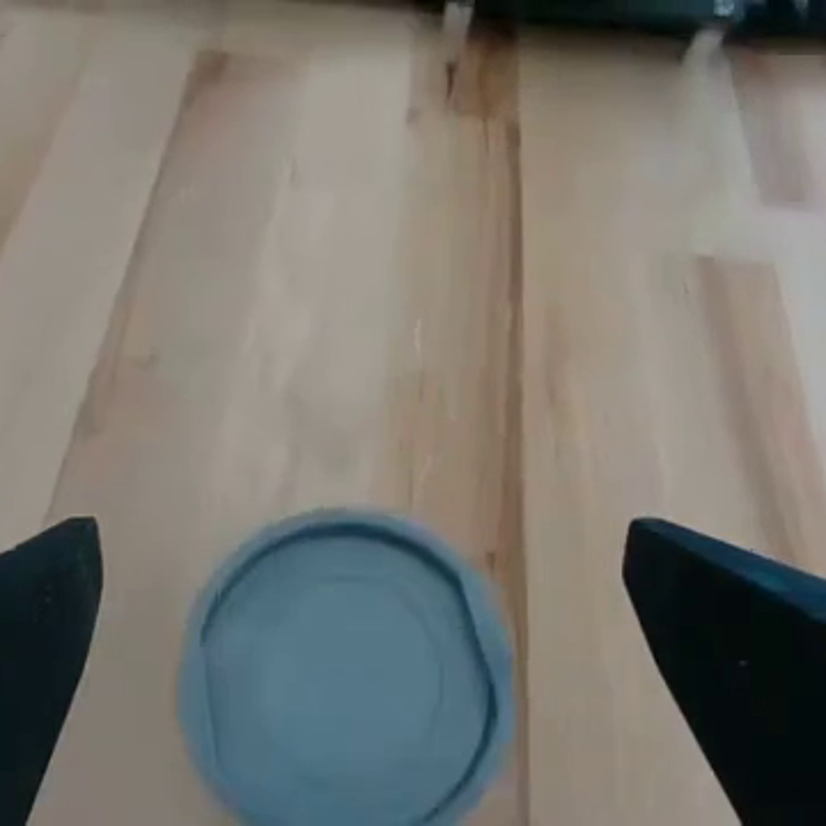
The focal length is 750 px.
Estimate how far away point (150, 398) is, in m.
0.24
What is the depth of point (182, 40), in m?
0.33
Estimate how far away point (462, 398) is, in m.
0.24
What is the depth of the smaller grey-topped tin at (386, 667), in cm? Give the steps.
Physical size ~ 6.4 cm
Opposite edges: (182, 667), (510, 667)
Apparent size = 510 - 182 = 328 px
Distance = focal length * physical size / apparent size = 750 * 6.4 / 328 = 14.6 cm
